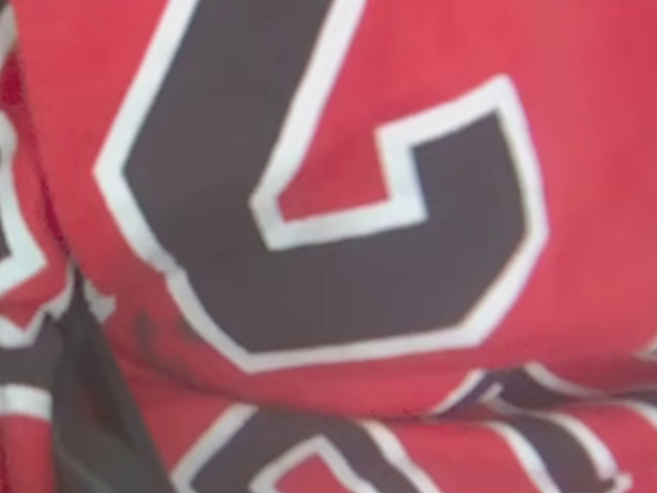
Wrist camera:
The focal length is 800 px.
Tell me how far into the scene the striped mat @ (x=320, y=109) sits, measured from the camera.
I can't spot any striped mat.
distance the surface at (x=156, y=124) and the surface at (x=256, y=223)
1.5 centimeters.
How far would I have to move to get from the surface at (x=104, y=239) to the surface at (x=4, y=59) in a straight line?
2.2 centimeters.
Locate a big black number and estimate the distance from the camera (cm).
(x=293, y=87), 8.4 centimeters
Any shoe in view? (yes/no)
No.
